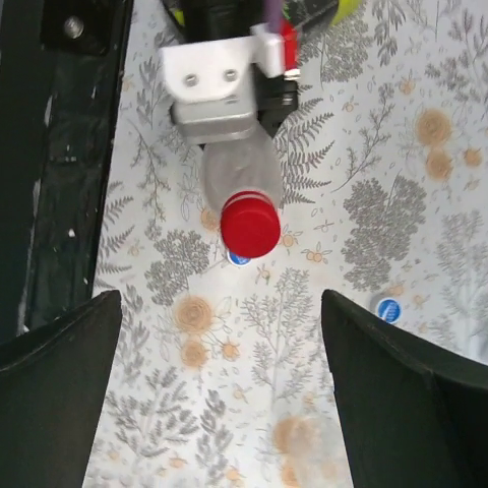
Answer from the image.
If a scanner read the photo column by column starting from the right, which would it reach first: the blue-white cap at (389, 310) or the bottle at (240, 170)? the blue-white cap
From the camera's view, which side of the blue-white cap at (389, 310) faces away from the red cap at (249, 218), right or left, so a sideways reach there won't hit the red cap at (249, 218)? right
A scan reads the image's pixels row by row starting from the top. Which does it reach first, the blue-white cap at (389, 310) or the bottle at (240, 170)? the bottle
